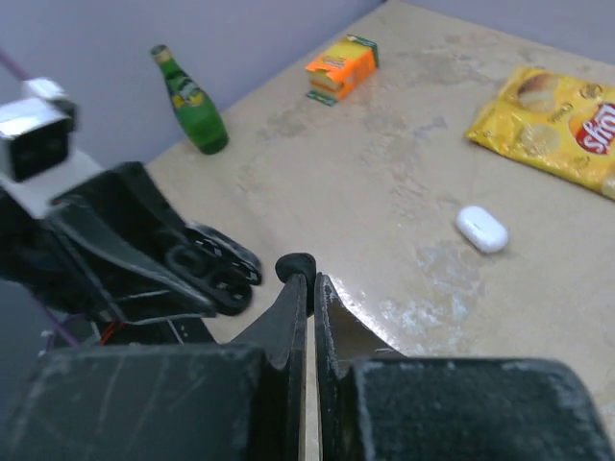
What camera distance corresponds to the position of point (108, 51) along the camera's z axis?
1.941 feet

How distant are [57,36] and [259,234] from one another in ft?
1.358

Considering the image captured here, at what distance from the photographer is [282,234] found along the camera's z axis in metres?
0.537

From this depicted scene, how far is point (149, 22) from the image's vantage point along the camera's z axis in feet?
1.980

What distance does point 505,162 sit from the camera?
513 millimetres

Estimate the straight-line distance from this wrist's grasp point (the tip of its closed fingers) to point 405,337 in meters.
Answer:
0.301

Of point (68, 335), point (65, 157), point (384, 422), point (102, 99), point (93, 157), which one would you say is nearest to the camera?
point (384, 422)

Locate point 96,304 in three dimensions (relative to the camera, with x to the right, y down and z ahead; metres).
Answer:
(-0.162, 0.051, 0.278)

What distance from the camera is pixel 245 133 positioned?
2.241 ft

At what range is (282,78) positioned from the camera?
75.3cm

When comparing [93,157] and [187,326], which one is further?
[93,157]

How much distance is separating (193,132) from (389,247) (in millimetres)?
379

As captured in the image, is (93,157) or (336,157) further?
(93,157)

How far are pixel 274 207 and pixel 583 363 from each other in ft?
1.365

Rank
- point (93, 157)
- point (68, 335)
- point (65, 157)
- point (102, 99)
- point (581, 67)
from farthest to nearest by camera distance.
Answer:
point (93, 157) > point (102, 99) > point (581, 67) > point (68, 335) > point (65, 157)

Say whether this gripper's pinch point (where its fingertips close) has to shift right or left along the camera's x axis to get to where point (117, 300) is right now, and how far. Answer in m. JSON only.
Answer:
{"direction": "left", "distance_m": 0.138}

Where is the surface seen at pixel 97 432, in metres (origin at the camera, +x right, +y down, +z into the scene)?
(-0.017, 0.015, 0.029)

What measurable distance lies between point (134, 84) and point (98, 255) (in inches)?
19.91

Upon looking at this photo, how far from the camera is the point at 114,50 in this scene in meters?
0.596

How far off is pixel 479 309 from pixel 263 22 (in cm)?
64.2

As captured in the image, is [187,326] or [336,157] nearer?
[187,326]

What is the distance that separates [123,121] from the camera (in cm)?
66.6

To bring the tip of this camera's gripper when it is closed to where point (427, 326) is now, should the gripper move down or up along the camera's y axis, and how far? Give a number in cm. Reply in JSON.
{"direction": "down", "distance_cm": 8.2}

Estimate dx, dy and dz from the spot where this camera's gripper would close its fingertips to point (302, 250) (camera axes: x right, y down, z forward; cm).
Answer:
(-1.6, 0.1, 36.4)

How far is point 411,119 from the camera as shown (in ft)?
1.970

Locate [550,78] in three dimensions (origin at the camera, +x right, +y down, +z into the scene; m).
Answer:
(0.340, -0.229, 0.540)

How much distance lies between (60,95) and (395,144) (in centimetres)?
44.7
